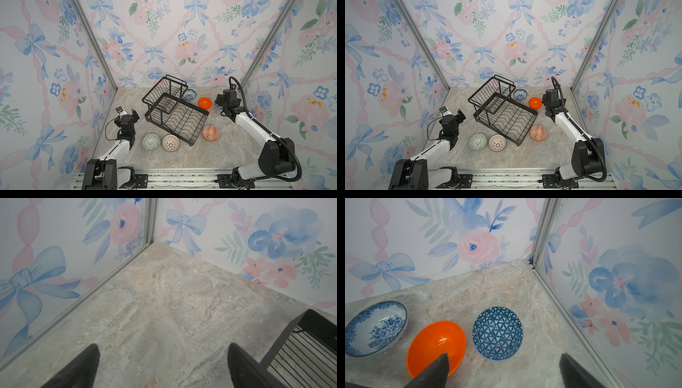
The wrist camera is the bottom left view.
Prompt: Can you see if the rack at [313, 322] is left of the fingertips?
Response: no

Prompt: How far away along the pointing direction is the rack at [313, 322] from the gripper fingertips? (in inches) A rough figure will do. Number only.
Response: 6

